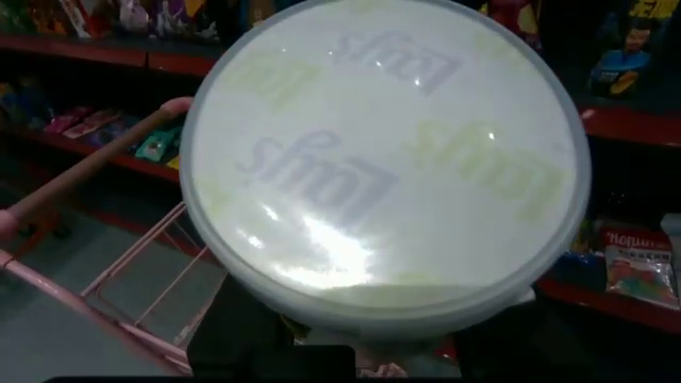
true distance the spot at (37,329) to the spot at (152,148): 89 cm
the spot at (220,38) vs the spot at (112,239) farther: the spot at (112,239)
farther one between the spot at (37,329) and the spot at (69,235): the spot at (69,235)
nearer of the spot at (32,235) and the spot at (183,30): the spot at (183,30)
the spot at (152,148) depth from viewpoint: 120 cm
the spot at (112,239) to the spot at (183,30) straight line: 116 cm
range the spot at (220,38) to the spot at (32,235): 146 cm
